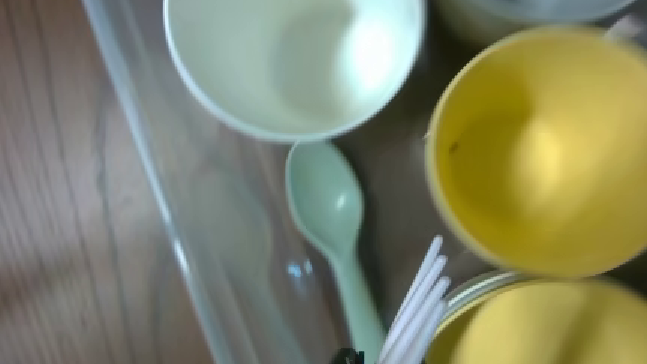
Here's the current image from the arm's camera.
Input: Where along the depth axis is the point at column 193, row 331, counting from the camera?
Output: 25.0 cm
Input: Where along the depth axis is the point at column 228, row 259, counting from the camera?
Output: 24.7 cm
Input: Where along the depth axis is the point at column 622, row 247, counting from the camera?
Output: 14.1 cm
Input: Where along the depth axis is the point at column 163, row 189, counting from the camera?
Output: 25.0 cm
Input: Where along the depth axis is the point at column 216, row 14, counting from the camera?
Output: 15.6 cm
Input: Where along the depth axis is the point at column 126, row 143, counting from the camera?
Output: 25.2 cm
